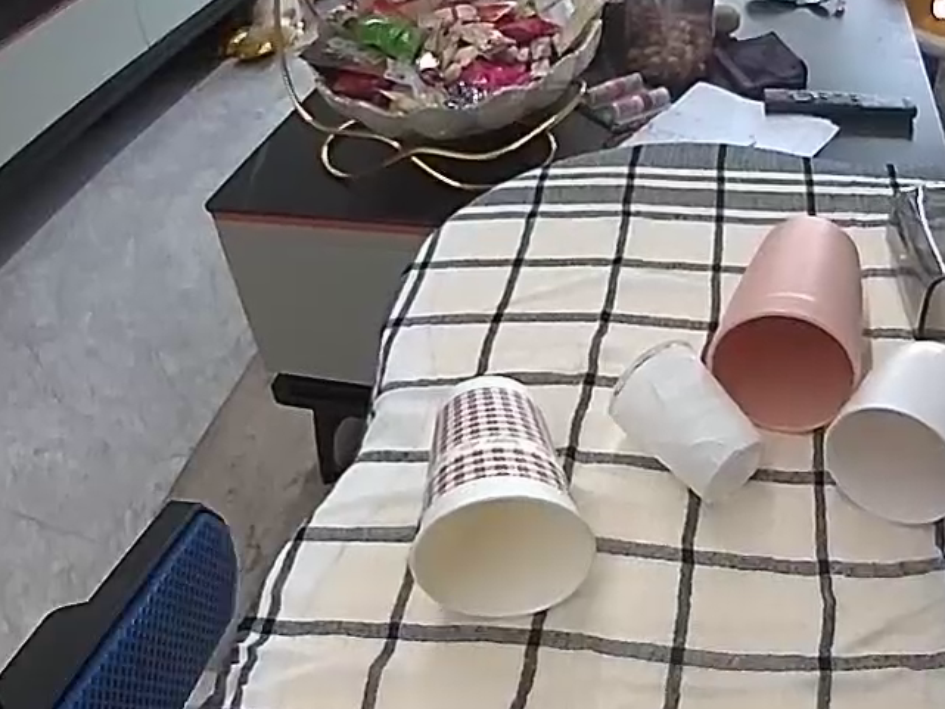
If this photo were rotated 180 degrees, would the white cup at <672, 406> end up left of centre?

Yes

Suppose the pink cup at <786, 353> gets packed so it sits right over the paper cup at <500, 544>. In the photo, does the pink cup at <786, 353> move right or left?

Left

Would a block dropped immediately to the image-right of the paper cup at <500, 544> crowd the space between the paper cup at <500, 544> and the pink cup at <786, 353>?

Yes

